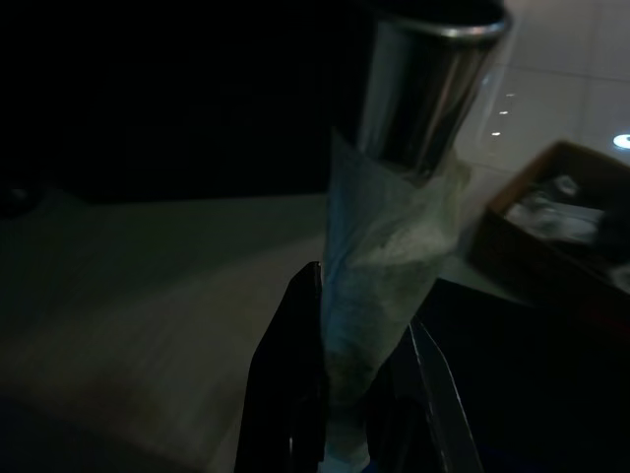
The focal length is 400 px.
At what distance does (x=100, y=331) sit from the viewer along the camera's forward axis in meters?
0.92

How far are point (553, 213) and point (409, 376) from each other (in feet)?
2.66

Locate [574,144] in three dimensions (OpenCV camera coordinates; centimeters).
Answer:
(56.0, -20.1, 82.0)

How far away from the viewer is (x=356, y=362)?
64 mm

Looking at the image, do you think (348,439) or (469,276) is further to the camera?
(469,276)

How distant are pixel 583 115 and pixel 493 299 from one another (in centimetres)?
60.9

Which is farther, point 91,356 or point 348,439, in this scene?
point 91,356

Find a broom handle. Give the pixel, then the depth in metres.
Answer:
[394, 277], 0.056 metres

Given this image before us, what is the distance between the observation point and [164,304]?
0.93 meters

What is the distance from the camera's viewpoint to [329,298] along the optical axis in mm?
61

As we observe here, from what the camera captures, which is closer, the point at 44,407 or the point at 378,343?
the point at 378,343

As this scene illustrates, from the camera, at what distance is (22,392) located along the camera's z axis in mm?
870

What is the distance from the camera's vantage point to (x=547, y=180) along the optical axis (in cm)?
85.6

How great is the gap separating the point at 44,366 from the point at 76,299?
0.17 m

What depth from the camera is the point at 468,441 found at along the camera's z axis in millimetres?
61

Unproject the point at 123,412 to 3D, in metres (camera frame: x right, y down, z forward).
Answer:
(-0.395, 0.365, 0.819)

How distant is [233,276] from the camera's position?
36.83 inches
